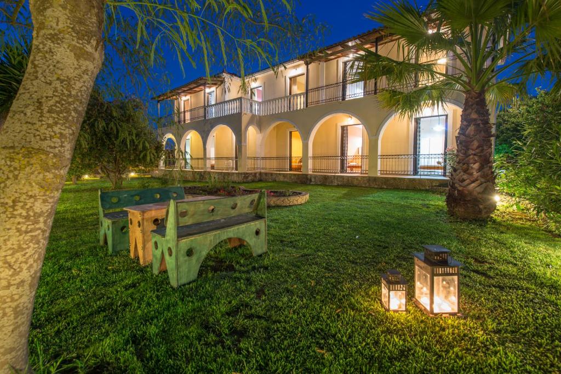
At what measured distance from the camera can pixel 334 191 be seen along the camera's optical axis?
9945 millimetres

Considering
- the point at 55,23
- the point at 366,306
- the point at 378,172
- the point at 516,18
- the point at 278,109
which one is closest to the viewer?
the point at 55,23

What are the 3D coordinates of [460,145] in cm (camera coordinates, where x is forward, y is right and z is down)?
(528, 377, -86)

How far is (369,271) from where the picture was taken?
2.77 m

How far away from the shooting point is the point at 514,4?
4.23m

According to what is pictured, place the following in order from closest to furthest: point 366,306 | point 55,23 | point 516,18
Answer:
point 55,23 < point 366,306 < point 516,18

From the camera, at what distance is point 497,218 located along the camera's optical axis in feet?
17.2

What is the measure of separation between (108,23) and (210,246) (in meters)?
2.29

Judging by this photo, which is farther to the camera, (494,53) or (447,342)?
(494,53)

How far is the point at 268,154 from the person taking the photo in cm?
1731

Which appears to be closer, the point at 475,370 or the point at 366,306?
the point at 475,370

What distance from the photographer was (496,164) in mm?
5668

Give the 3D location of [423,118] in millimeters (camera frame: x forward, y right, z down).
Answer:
(12117, 6870, -3296)

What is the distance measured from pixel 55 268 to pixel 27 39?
2.58 meters

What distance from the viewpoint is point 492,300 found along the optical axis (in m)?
2.18

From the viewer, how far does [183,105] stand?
2247 centimetres

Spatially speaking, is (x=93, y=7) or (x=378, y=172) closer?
(x=93, y=7)

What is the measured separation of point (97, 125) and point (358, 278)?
17.9 feet

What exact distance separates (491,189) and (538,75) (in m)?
2.15

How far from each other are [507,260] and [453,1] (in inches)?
151

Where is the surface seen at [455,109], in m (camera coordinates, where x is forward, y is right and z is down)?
(11.09, 7.71, -3.40)

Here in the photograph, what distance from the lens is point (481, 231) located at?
4.38 m

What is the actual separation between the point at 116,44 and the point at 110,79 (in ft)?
1.36
